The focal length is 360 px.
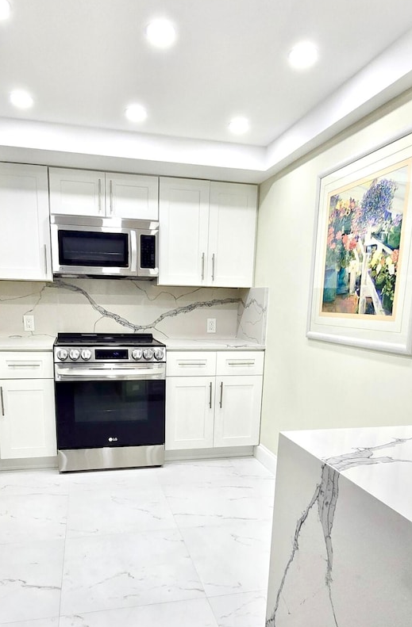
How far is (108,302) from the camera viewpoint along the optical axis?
10.2 feet

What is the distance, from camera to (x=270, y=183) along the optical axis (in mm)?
2820

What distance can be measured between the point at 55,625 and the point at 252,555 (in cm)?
95

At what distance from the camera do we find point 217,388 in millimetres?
2859

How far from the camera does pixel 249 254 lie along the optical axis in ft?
10.0

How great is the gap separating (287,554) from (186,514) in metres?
1.42

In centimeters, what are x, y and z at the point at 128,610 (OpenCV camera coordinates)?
(-32, 123, 147)

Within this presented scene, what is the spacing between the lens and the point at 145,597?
1549mm

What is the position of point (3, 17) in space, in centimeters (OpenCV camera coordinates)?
(-81, -118, 139)

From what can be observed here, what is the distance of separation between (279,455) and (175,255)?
7.05ft

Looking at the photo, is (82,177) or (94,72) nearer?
(94,72)

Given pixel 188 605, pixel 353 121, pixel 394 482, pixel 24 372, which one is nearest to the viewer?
pixel 394 482

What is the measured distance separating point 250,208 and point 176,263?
2.57ft

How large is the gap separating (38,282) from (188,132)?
5.57ft

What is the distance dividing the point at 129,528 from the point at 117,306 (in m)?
1.74

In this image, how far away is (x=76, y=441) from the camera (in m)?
2.58

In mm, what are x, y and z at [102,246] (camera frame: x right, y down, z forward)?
(-793, -514, 2686)

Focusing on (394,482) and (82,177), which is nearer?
(394,482)

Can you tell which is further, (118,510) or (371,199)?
(118,510)

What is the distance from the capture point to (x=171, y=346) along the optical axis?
2730mm

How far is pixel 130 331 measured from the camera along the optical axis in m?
3.17

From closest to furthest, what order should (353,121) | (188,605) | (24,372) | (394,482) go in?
(394,482)
(188,605)
(353,121)
(24,372)

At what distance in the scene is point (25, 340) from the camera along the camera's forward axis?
276cm
